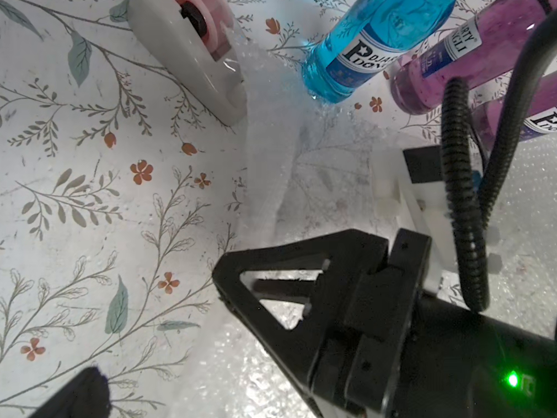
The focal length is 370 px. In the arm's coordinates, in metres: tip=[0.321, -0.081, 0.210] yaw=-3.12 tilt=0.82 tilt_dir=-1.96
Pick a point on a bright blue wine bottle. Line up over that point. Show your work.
Bright blue wine bottle: at (404, 5)
Going straight down, the gripper lands at: (178, 320)
Offset right in the image ~ 0.110 m
Offset up in the image ~ 0.184 m
Image right, in the arm's axes = (cos(yaw), sin(yaw)) = (cos(-3.12), sin(-3.12)) = (-1.000, -0.022)
Image up, in the arm's axes = (-sin(yaw), cos(yaw)) = (0.022, -1.000)
Move = offset right * image right + offset up * image up = 0.110 * (-1.000, -0.022) + 0.184 * (0.022, -1.000) = (-0.106, -0.186) m
New position = tip + move = (0.321, -0.081) + (-0.106, -0.186) = (0.215, -0.267) m
Length of the move = sqrt((-0.106)**2 + (-0.186)**2) = 0.214 m
Lined up before the move (within 0.02 m)? 0.214 >= 0.02, so no
